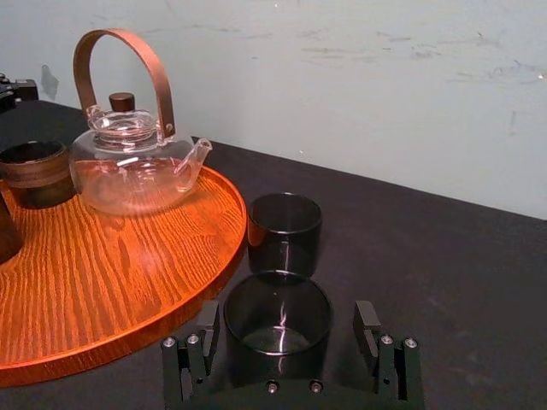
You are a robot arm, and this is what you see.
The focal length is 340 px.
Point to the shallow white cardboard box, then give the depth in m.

shallow white cardboard box not visible

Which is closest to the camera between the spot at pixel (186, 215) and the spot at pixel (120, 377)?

spot at pixel (120, 377)

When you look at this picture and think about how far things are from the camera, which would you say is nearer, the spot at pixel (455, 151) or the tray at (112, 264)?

tray at (112, 264)

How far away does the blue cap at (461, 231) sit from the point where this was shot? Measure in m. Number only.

no blue cap visible

